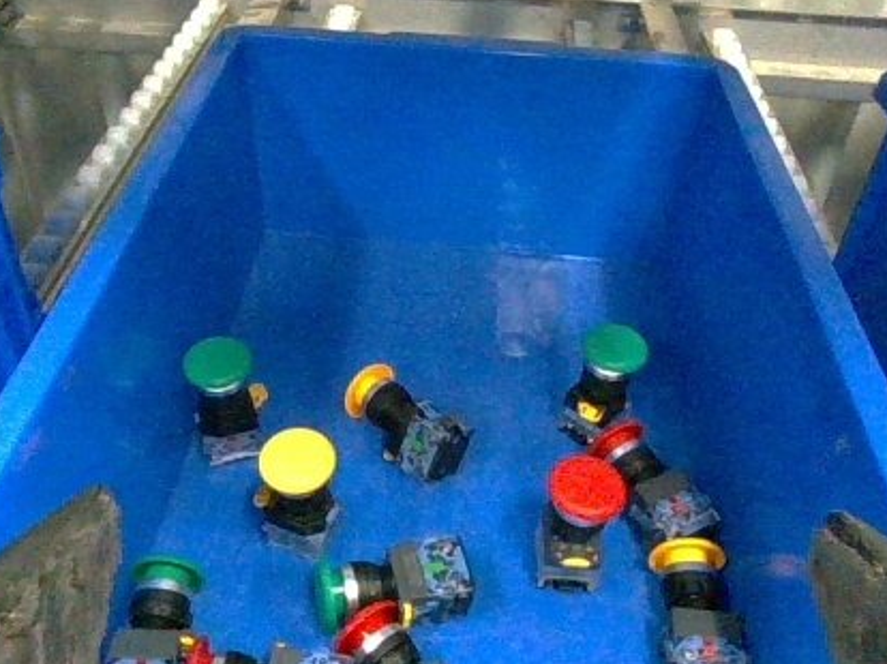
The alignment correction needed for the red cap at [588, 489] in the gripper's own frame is 9.4 centimeters right and 20.7 centimeters down.
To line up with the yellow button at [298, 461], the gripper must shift left.
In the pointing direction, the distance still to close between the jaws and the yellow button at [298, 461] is 26.9 centimeters.
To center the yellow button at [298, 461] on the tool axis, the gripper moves 5.0 centimeters left and 20.4 centimeters down.
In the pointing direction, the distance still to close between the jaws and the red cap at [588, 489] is 25.0 centimeters.
